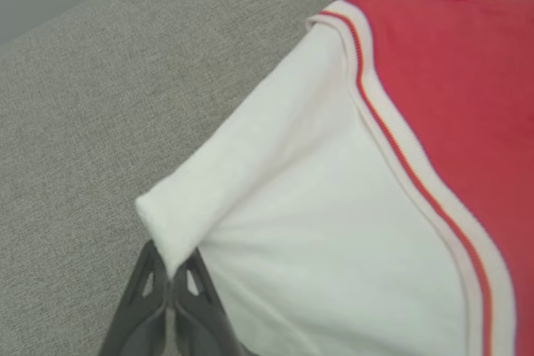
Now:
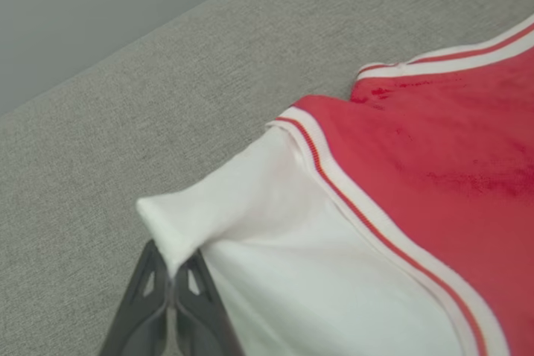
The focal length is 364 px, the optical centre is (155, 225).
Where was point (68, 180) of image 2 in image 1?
[74, 114]
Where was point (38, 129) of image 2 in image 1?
[41, 60]
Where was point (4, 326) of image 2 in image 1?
[10, 258]
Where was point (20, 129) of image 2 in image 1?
[22, 60]
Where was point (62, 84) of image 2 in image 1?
[66, 13]
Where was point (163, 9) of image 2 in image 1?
out of view
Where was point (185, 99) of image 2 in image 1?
[198, 32]
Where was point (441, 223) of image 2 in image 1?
[451, 165]
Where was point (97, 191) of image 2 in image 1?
[105, 126]
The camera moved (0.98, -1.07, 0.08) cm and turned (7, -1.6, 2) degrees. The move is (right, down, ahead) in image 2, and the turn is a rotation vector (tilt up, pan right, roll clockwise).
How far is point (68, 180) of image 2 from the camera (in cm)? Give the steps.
Same point in image 1: (74, 114)
Lens distortion: small
Corrected for the turn = (74, 114) rotated by (-7, 1.6, -2) degrees = (84, 164)
Parallax in x = 84 - 68 = 16 px
Pixels from centre = 84 - 155 = -71 px
Depth = (focal length * move right - pixels from centre * move ahead) / parallax = (364 * 0.98 - (-71) * 0.08) / 16 = (356.72 - (-5.68)) / 16 = 362.4 / 16 = 22.6 cm
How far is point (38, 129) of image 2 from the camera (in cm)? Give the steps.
Same point in image 1: (41, 60)
Lens distortion: small
Corrected for the turn = (41, 60) rotated by (-7, 1.6, -2) degrees = (52, 116)
Parallax in x = 52 - 38 = 14 px
Pixels from centre = 52 - 155 = -103 px
Depth = (focal length * move right - pixels from centre * move ahead) / parallax = (364 * 0.98 - (-103) * 0.08) / 14 = (356.72 - (-8.24)) / 14 = 364.96 / 14 = 26.1 cm
